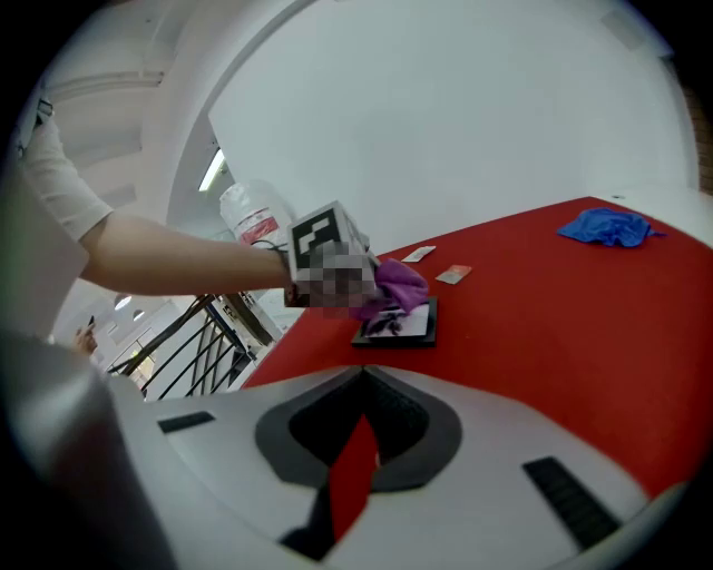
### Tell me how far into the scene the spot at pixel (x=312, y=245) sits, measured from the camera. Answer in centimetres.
15.7 centimetres

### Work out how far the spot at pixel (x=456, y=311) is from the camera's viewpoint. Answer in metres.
0.273 metres

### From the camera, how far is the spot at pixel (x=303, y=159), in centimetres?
65.0 centimetres

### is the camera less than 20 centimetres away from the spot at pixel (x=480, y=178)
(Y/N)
N

